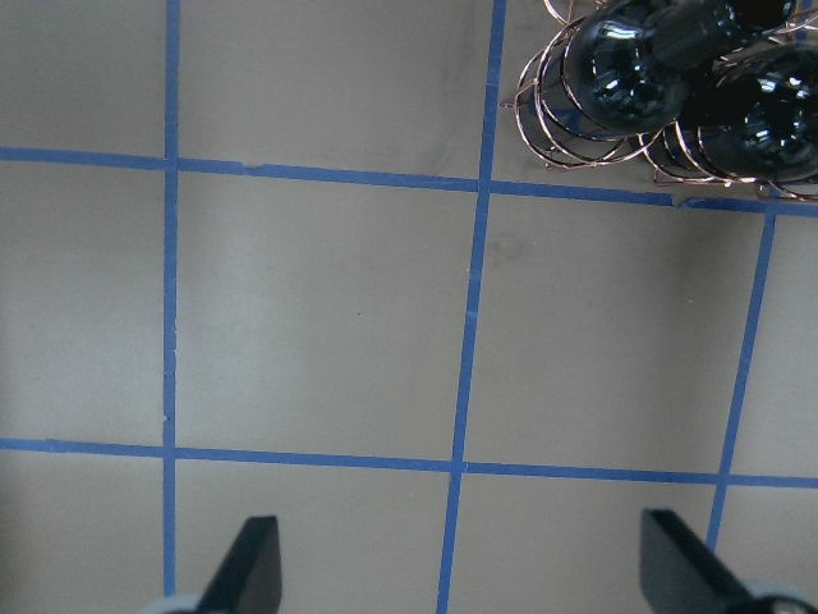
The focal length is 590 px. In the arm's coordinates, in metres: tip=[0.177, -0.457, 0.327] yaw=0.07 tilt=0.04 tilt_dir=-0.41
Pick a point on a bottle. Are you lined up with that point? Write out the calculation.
Bottle: pixel (620, 70)
Spot straight below the gripper: (411, 324)
Offset right in the image ≈ 0.102 m
Offset up in the image ≈ 0.153 m
Image right, in the arm's axes = (cos(yaw), sin(yaw)) = (cos(0.07), sin(0.07)) = (0.998, 0.070)
Image up, in the arm's axes = (-sin(yaw), cos(yaw)) = (-0.070, 0.998)
Move = offset right * image right + offset up * image up = 0.102 * (0.998, 0.070) + 0.153 * (-0.070, 0.998) = (0.091, 0.160) m
Goal = tip + move = (0.177, -0.457) + (0.091, 0.160) = (0.268, -0.297) m
Distance to move = sqrt(0.091^2 + 0.160^2) = 0.184 m
Lined up (within 0.02 m)? 0.184 >= 0.02, so no
